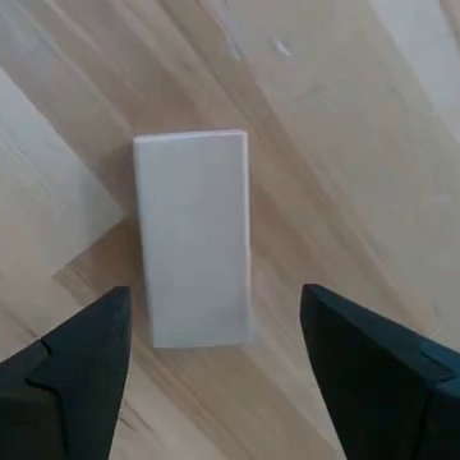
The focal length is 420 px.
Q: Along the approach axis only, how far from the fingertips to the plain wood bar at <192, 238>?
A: 1.3 centimeters
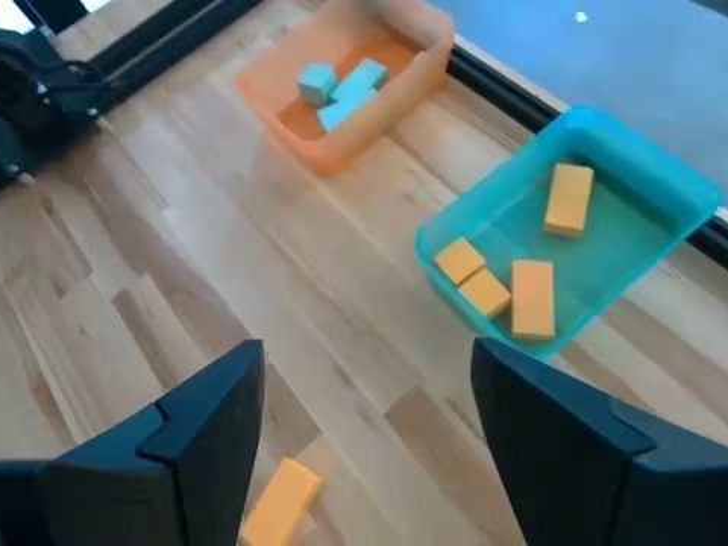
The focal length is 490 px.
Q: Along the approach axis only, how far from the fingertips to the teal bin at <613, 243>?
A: 29.0 centimeters
